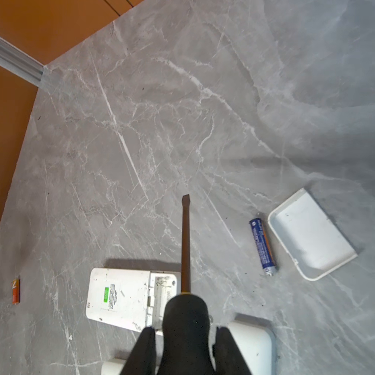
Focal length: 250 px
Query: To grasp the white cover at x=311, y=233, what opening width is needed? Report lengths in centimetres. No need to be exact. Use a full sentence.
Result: A grasp on the white cover at x=311, y=233 requires a jaw opening of about 4 cm.
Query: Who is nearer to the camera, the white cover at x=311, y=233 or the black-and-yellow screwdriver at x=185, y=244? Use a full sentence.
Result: Of the white cover at x=311, y=233 and the black-and-yellow screwdriver at x=185, y=244, the camera is closer to the black-and-yellow screwdriver.
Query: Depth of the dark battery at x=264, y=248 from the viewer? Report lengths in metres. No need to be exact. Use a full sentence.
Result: The dark battery at x=264, y=248 is at a depth of 0.20 m.
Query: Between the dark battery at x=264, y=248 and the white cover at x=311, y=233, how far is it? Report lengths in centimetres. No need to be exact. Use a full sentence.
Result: Measured point to point, the white cover at x=311, y=233 and the dark battery at x=264, y=248 are 4 cm apart.
